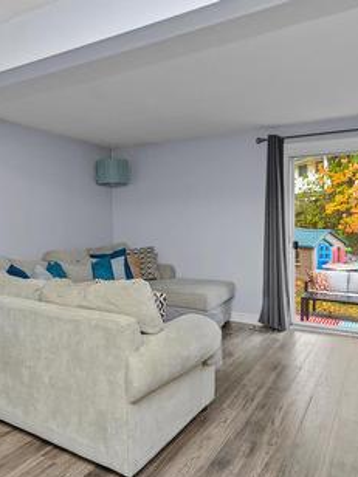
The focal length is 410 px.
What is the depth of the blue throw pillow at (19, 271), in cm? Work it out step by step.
Opposite edges: (6, 267), (30, 278)
Physical size ≈ 24.4 cm
Size in pixels = √((30 - 6)² + (278 - 267)²) = 26 px
Distance from the camera = focal length × physical size / size in pixels = 410 × 24.4 / 26 = 384.8 cm
